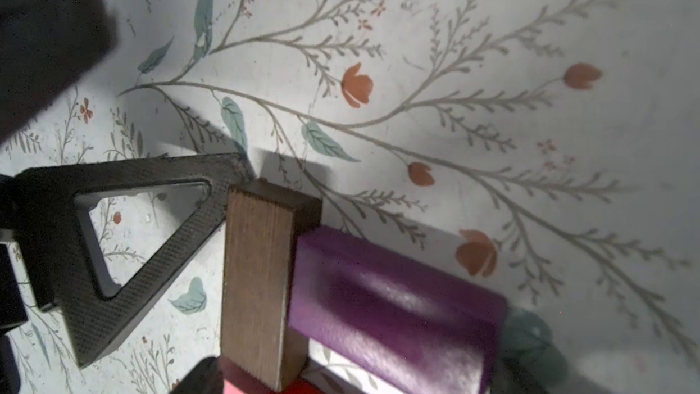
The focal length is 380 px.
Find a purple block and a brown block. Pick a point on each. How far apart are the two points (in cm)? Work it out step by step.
Purple block: pixel (413, 322), depth ~ 9.5 cm
Brown block: pixel (271, 213), depth ~ 11.8 cm
Difference across the image ~ 4.7 cm
Depth difference = 11.8 - 9.5 = 2.3 cm
Straight-line distance = sqrt(difference across the image**2 + depth difference**2) = sqrt(4.7**2 + 2.3**2) = 5.2 cm
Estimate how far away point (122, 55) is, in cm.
17.6
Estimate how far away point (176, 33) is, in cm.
15.4
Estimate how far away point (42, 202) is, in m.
0.121
